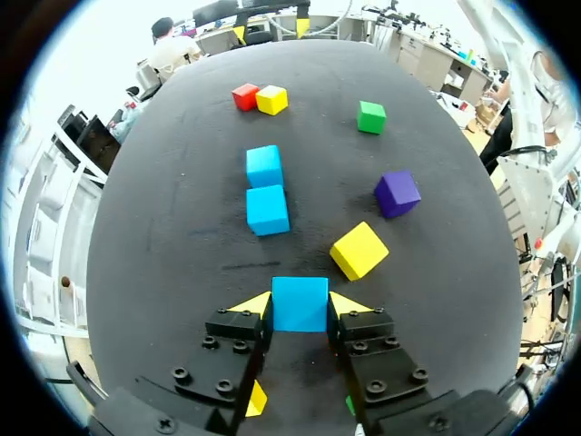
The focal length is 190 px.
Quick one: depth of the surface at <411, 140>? 213mm.
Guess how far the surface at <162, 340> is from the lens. 128mm.
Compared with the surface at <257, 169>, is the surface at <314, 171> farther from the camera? Yes.
